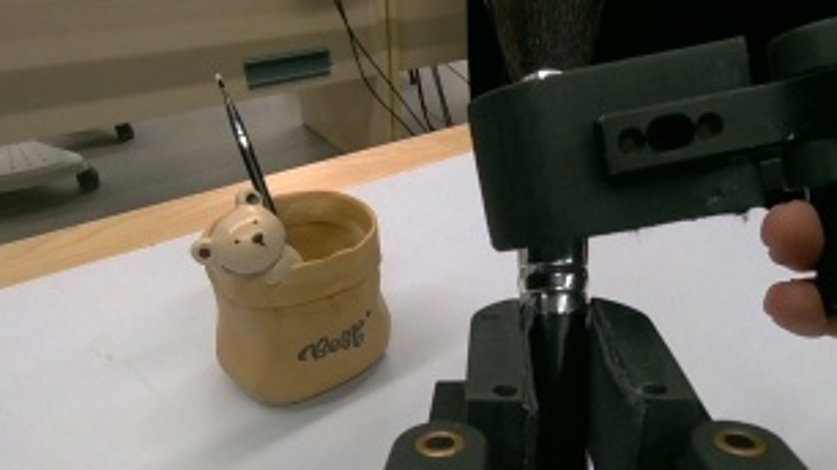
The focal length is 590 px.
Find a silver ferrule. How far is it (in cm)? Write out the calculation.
Location: (553, 266)
Edge pixels: (521, 277), (586, 277)
Size in pixels = 586 - 521 = 65 px
True size: about 1.0 cm
Distance from the camera = focal length * true size / size in pixels = 590 * 1.0 / 65 = 9.1 cm
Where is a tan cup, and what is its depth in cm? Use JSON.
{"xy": [304, 323], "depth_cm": 26.0}
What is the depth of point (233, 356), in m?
0.274
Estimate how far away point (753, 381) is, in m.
0.317
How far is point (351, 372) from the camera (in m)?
0.291
